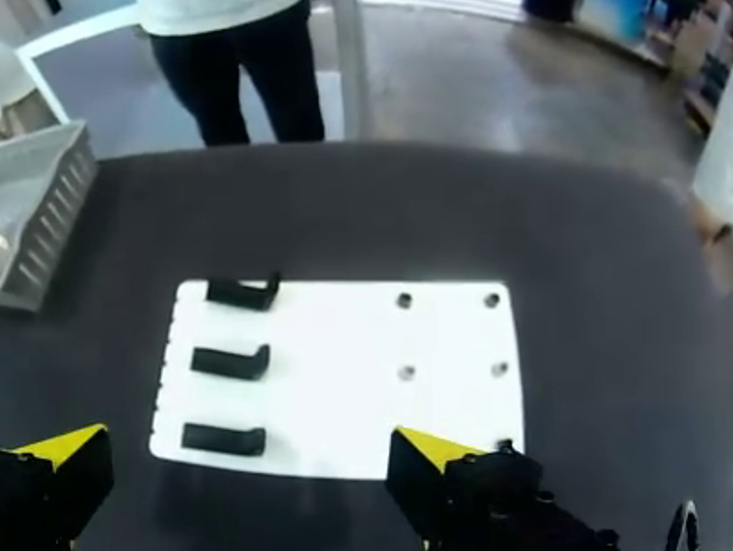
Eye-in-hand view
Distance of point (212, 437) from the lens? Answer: Approximately 23.8 centimeters.
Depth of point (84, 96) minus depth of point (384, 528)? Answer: by 85.2 centimeters
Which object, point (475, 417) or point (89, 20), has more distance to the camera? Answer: It's point (89, 20).
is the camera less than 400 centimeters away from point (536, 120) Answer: Yes
